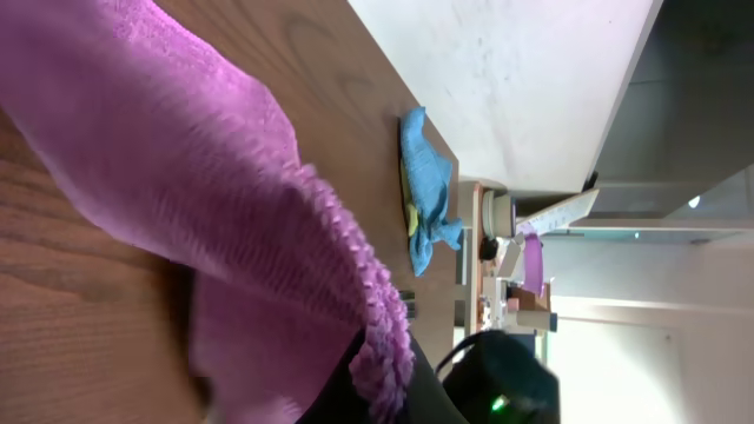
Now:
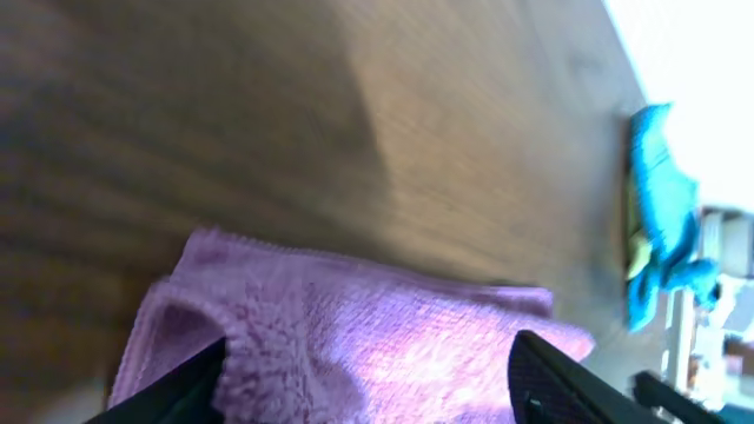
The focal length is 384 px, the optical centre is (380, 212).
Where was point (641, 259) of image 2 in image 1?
[413, 221]
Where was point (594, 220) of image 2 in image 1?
[371, 192]
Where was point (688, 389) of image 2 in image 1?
[478, 323]
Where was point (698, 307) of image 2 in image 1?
[482, 264]
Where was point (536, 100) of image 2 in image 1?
[307, 104]
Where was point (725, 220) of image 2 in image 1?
[496, 196]
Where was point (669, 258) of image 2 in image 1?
[429, 218]
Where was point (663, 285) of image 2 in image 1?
[429, 238]
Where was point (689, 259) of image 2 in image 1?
[441, 217]
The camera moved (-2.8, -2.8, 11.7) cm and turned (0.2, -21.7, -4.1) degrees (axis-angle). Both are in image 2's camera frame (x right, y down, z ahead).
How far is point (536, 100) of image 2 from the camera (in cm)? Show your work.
Match in image 1: (307, 104)
Lens distortion: small
With the camera's turn undone = (307, 104) rotated by (-0.2, 21.7, 4.1) degrees = (462, 105)
Shift in x = 462 - 536 = -74 px
Pixels from centre = 462 - 380 = 82 px
Depth = (focal length * move right - pixels from centre * move ahead) / shift = (384 * (-2.8) - 82 * 11.7) / (-74) = (-1075.2 - 959.4) / (-74) = -2034.6 / (-74) = 27.5 cm
